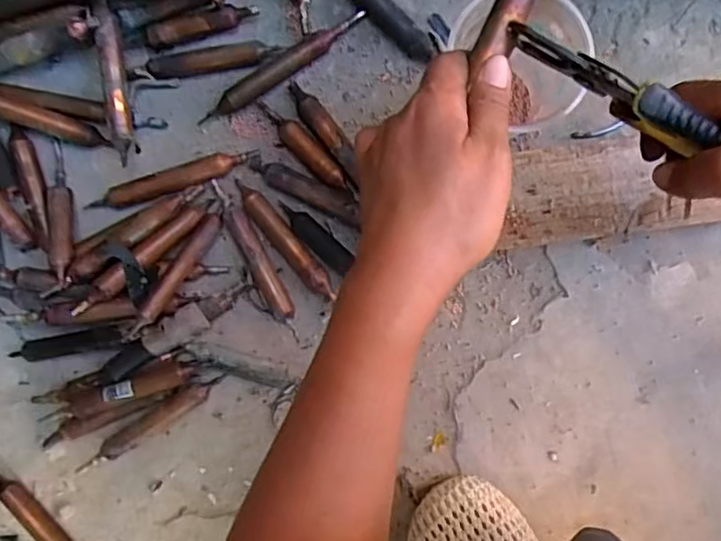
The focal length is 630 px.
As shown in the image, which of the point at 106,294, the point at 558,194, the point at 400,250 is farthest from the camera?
the point at 106,294

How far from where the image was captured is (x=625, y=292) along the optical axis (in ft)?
1.649

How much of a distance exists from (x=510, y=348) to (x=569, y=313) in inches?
2.21

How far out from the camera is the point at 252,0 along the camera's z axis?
531 millimetres

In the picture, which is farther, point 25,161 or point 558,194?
point 25,161

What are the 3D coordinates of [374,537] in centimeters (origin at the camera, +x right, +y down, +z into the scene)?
(0.7, 12.8, 30.0)

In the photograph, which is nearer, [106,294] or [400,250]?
[400,250]

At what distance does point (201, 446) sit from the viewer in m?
0.551

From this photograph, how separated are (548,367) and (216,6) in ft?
1.293

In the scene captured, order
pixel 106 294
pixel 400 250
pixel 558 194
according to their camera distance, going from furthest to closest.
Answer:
1. pixel 106 294
2. pixel 558 194
3. pixel 400 250

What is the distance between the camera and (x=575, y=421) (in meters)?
0.509

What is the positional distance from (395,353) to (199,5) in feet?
1.213

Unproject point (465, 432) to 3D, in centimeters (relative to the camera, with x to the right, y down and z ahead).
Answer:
(8.9, 13.7, 52.2)

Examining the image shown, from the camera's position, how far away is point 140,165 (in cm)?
54.7

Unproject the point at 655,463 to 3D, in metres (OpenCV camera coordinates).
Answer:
(0.244, 0.159, 0.501)

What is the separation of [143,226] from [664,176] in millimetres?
383

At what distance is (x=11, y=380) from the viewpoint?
0.554 m

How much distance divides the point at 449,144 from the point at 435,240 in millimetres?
44

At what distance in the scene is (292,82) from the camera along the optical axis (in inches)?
20.82

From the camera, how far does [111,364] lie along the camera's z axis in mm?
519

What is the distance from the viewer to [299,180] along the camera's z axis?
1.694ft

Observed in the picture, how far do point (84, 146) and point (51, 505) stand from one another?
1.006 feet

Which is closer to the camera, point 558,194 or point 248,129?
point 558,194
